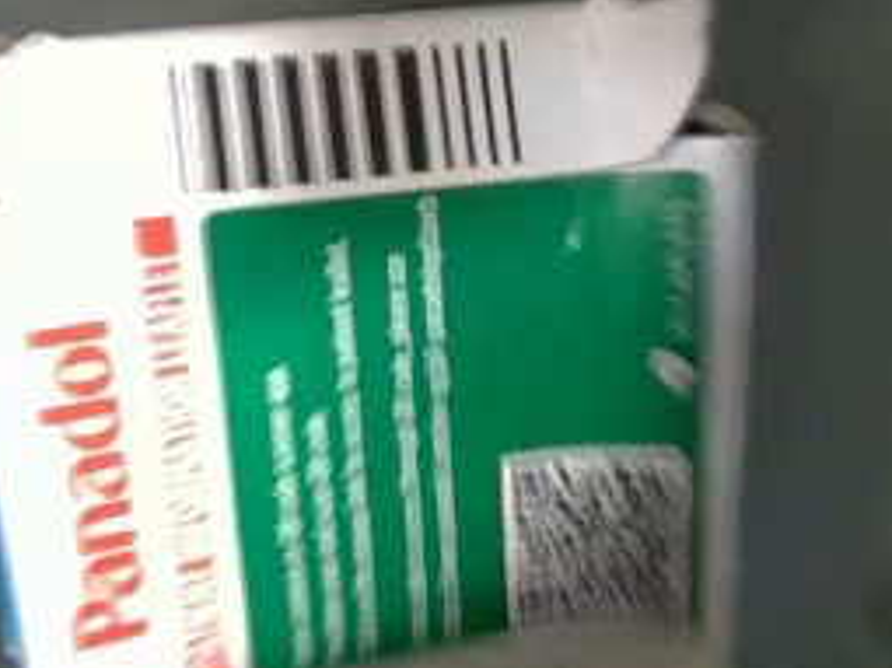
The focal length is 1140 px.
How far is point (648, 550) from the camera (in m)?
0.074
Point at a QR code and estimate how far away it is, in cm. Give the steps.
Pixel: (592, 498)
Endpoints: (508, 535), (690, 535)
Size in the image = 690 - 508 = 182 px
Physical size: about 1.2 cm
Distance from the camera = focal length * physical size / size in the image = 1140 * 1.2 / 182 = 7.5 cm
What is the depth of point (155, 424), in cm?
6.8
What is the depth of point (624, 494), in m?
0.073
